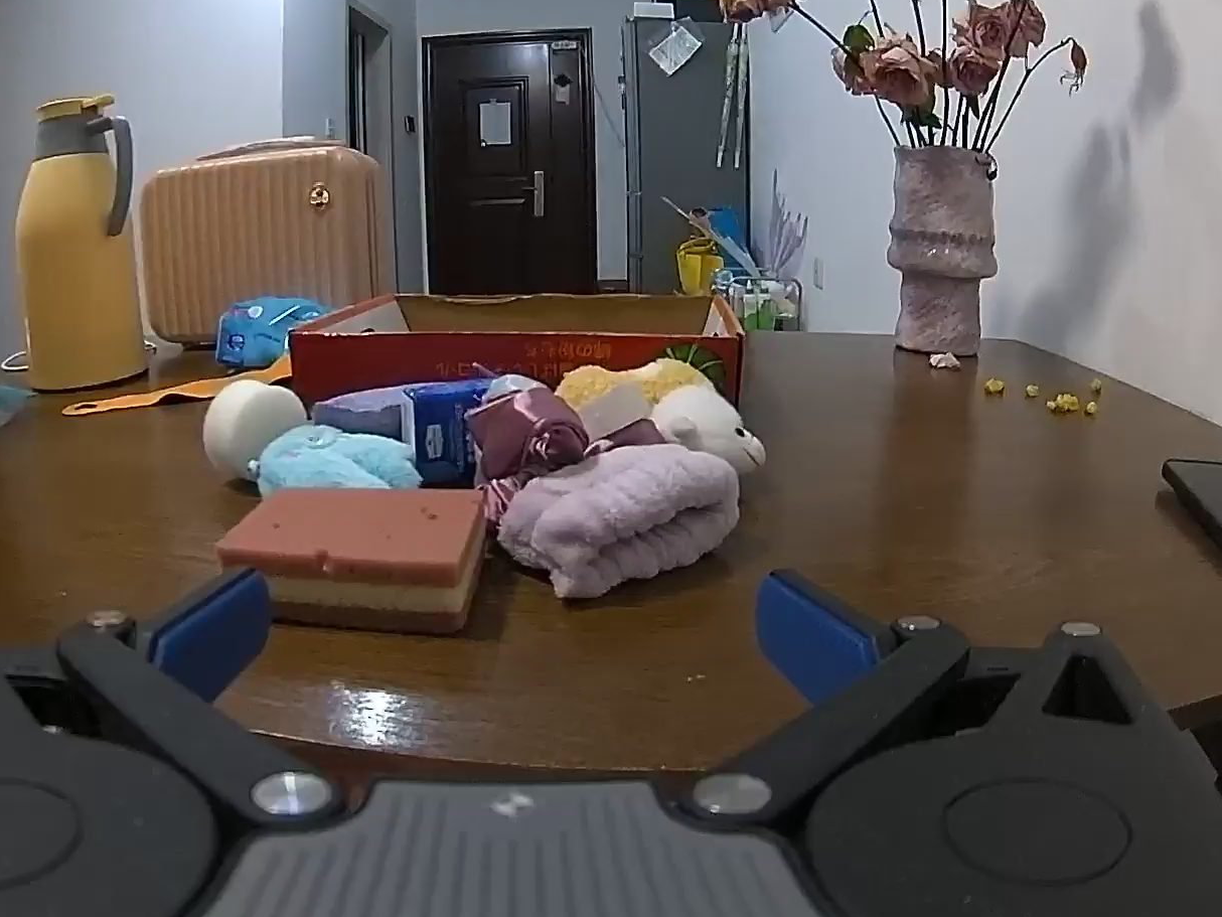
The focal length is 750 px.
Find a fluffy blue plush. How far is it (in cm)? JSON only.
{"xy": [333, 459], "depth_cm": 37.5}
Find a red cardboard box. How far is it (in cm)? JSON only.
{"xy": [514, 348], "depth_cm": 51.4}
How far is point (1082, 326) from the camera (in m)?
0.736
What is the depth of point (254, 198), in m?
0.836
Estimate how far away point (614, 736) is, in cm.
21.6
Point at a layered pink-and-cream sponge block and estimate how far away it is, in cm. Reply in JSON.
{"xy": [359, 560], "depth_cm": 27.1}
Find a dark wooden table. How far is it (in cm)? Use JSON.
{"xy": [867, 478], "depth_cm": 41.7}
